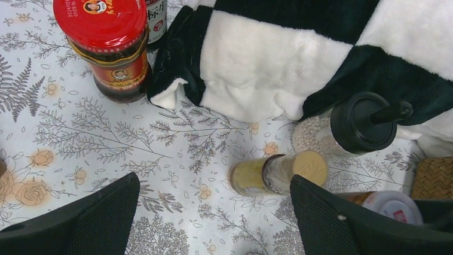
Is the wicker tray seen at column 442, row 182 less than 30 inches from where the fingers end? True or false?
true
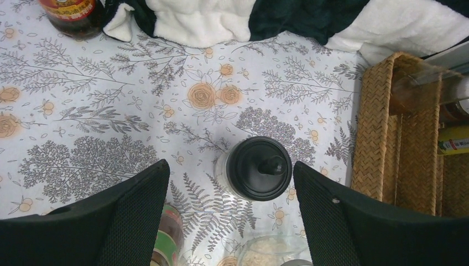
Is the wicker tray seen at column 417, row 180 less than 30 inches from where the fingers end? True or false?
true
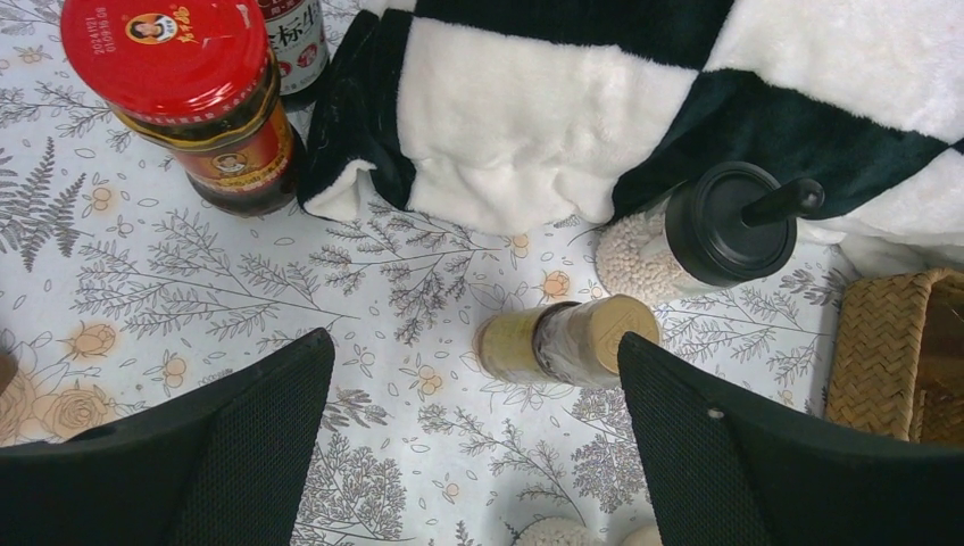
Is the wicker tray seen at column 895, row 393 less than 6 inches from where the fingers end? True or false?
false
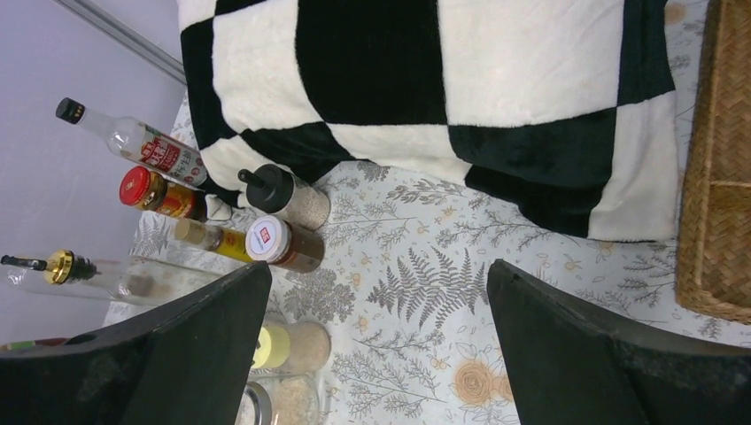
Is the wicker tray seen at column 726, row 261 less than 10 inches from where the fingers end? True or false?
false
